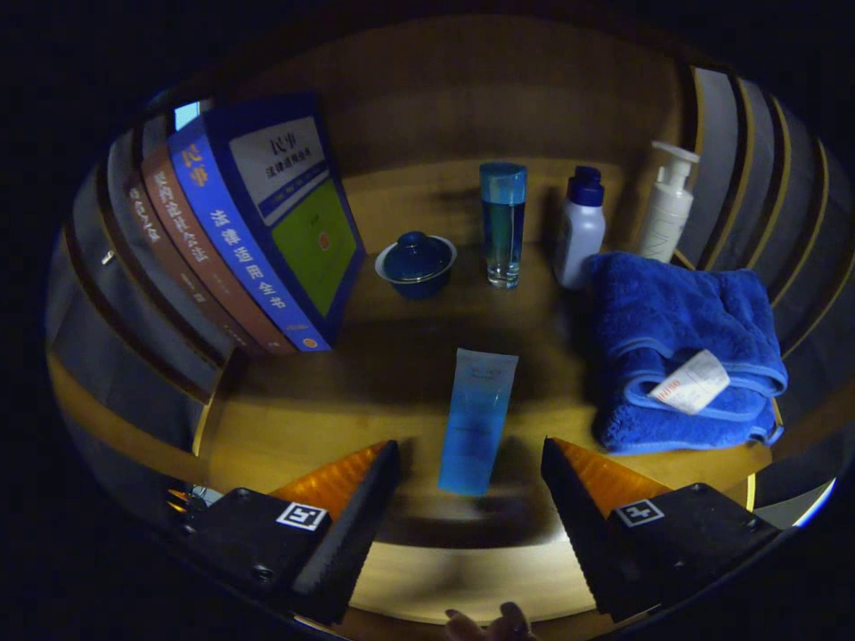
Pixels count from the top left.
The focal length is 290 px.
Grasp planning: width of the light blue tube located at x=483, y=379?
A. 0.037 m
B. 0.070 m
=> A
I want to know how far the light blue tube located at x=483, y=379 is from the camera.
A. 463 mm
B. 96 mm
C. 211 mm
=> C
